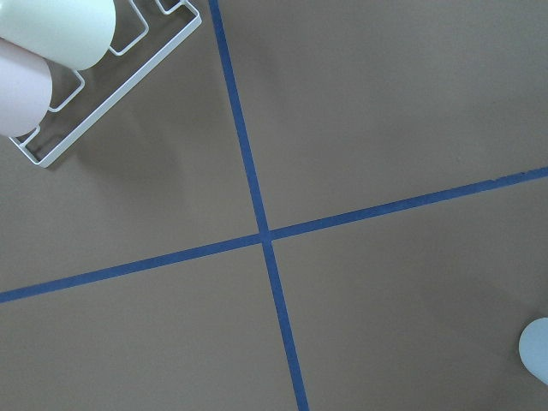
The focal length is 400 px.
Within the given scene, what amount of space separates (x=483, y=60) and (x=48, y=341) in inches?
20.59

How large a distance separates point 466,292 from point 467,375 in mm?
77

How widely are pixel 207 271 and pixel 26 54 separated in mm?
239

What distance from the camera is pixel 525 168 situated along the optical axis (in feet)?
1.304

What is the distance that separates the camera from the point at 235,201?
0.401m

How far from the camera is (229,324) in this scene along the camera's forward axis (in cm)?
38.6

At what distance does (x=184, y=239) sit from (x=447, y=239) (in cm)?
25.9

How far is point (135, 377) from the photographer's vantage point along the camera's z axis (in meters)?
0.383

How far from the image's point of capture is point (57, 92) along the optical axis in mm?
416

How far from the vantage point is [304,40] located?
0.420 meters

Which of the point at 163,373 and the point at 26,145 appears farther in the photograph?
the point at 26,145

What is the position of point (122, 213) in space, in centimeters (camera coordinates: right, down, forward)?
(-15.3, 0.6, 40.2)

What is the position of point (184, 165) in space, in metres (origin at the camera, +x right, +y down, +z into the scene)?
(-0.092, -0.043, 0.406)

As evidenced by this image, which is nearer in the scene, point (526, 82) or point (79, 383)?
point (79, 383)

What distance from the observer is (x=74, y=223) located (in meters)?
0.402

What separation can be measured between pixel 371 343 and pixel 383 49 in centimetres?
29.9

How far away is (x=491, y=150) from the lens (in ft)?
1.314

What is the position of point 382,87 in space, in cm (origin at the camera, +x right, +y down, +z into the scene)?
(11.1, -12.4, 41.2)

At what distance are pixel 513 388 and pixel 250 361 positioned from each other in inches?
9.80

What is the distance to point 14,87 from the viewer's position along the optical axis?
304 millimetres
